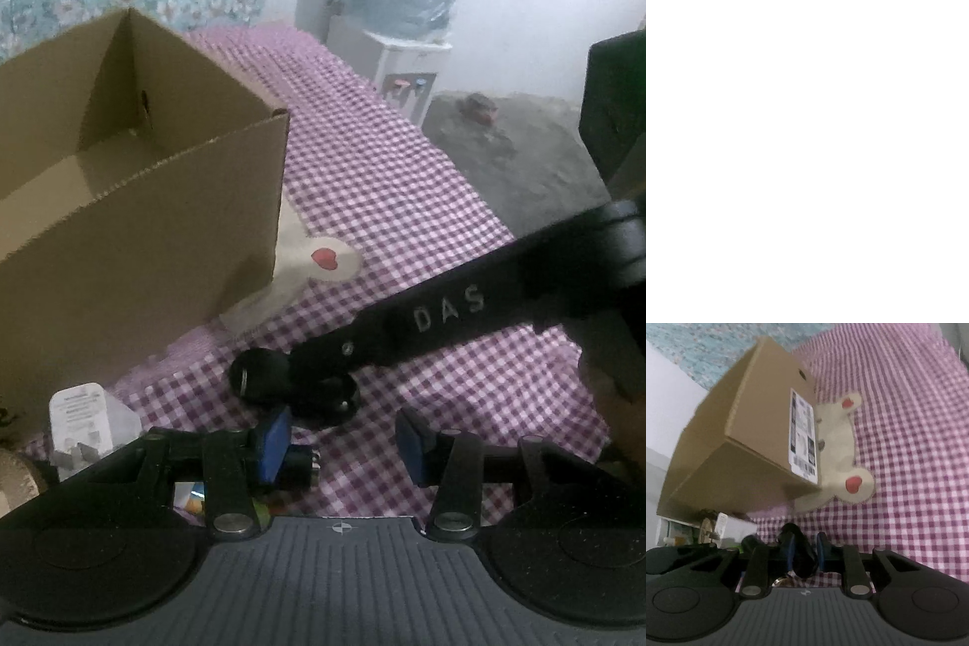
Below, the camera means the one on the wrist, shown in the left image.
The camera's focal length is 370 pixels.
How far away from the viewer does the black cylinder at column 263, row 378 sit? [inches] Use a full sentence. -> The black cylinder at column 263, row 378 lies at roughly 6.4 inches from the camera.
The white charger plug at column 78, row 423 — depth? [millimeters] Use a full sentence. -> The camera is separated from the white charger plug at column 78, row 423 by 116 millimeters.
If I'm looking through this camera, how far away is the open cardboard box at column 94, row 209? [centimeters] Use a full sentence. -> Looking through the camera, the open cardboard box at column 94, row 209 is about 8.6 centimeters away.
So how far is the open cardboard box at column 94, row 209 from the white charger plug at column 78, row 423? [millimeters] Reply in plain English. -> Straight-line distance, the open cardboard box at column 94, row 209 to the white charger plug at column 78, row 423: 80 millimeters.
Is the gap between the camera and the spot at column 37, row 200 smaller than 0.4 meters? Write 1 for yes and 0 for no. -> 1
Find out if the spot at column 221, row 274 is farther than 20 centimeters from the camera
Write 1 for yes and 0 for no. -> 0
